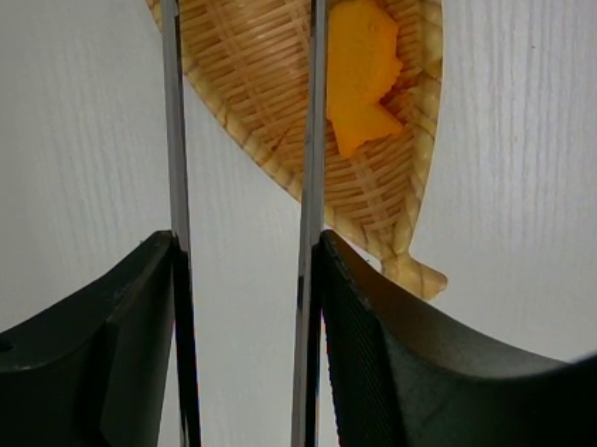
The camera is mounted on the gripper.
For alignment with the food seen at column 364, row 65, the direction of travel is right.
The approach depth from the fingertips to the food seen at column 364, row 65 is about nine centimetres.
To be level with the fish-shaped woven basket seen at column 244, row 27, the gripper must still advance twelve centimetres.
